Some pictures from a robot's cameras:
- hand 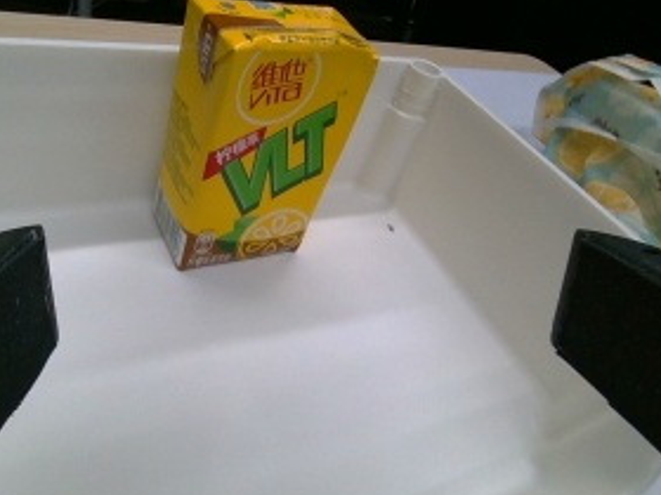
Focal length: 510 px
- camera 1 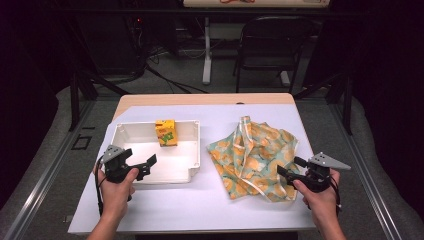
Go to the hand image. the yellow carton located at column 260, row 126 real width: 72 millimetres
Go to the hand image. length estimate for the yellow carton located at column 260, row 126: 109 millimetres
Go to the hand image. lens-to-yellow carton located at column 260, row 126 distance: 191 millimetres
